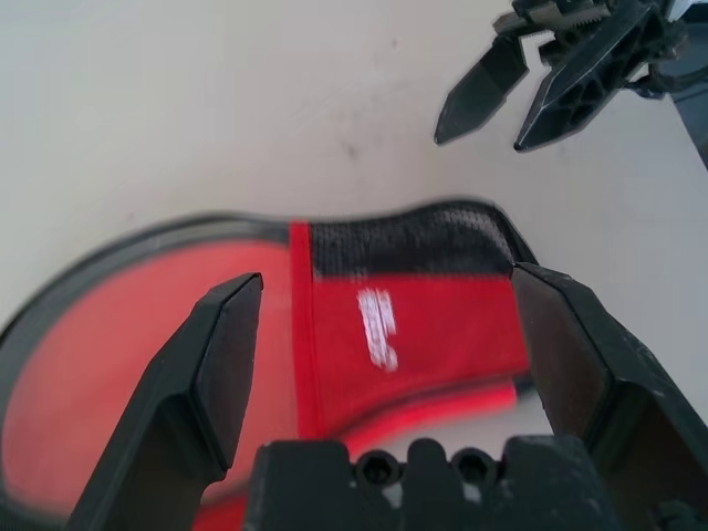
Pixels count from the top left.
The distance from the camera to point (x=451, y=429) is 19.8 cm.
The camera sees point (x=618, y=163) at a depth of 30.0 cm.
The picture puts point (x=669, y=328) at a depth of 22.0 cm.
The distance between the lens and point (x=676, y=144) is 30.6 cm.
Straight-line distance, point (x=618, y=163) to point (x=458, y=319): 18.6 cm.
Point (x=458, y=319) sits 21.3 cm from the camera.
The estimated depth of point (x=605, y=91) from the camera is 20.5 cm.
